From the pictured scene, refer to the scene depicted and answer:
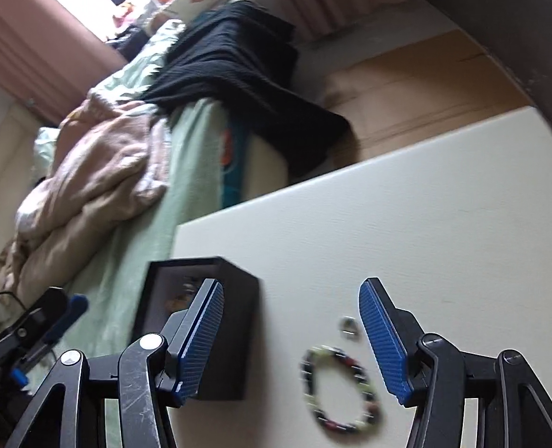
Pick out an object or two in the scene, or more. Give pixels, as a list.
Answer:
- bead bracelet (339, 391)

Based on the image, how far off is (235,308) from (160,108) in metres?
0.543

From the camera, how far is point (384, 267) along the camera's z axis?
20.6cm

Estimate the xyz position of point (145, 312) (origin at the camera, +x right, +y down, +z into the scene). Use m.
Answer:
(-0.130, 0.088, 0.259)

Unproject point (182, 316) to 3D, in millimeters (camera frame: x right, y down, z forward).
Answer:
(-32, 32, 93)

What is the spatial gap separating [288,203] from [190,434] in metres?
0.254

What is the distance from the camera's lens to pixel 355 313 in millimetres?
203

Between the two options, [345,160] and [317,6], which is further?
[317,6]

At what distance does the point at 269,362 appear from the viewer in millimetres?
221

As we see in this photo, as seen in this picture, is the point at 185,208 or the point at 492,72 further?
the point at 492,72

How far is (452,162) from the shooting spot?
8.09 inches

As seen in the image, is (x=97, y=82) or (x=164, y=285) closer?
(x=164, y=285)

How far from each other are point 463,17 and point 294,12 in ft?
2.593

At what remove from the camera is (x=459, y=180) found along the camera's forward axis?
7.75 inches

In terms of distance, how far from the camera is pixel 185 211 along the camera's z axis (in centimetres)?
42.2

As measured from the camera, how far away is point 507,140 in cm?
17.9

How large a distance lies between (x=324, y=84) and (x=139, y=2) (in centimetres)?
187.4

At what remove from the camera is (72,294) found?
50.2cm
